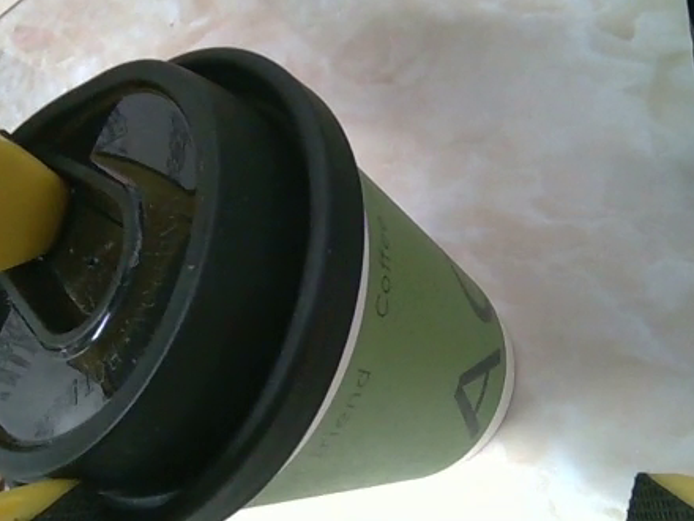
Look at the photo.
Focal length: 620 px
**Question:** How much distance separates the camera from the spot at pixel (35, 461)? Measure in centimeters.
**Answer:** 9.5

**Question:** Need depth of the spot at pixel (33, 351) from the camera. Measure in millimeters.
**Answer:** 112

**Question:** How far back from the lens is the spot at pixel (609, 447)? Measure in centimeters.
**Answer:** 15.8

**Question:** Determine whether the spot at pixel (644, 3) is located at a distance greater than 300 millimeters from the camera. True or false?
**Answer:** false

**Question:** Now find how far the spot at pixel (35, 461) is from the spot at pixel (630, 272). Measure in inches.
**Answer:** 5.8

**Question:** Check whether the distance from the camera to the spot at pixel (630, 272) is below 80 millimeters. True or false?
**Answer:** false

